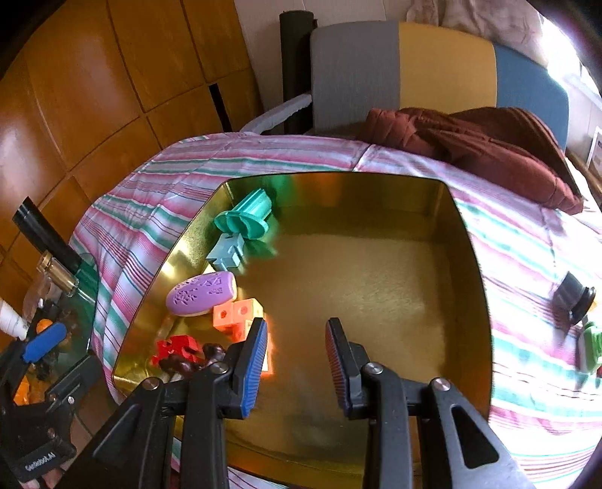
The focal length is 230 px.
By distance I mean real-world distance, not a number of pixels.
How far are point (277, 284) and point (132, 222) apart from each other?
373 millimetres

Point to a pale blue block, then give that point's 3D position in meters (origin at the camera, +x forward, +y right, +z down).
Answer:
(226, 255), at (0.235, -0.073, -0.007)

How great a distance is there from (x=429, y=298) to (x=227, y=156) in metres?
0.48

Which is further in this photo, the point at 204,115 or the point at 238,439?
the point at 204,115

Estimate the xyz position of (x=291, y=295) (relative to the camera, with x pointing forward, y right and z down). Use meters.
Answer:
(0.217, -0.005, 0.031)

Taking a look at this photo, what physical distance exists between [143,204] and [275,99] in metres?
1.14

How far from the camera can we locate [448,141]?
298 millimetres

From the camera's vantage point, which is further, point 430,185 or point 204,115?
point 204,115

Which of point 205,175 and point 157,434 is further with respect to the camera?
point 205,175

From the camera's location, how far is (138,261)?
0.967ft

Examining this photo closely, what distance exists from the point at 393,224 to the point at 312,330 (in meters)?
0.15

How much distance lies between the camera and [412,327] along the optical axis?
0.17m

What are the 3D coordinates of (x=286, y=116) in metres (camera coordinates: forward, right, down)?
(0.717, -0.036, -0.532)

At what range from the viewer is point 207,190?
384 millimetres

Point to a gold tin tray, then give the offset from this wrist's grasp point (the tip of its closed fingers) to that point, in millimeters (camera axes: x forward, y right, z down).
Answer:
(470, 286), offset (15, 137, -18)

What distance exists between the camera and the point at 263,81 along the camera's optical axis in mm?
1073

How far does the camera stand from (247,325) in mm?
173

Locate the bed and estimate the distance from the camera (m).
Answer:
(293, 158), 0.389 m

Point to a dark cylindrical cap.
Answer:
(574, 296)

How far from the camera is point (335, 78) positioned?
27.54 inches

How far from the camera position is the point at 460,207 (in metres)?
0.24
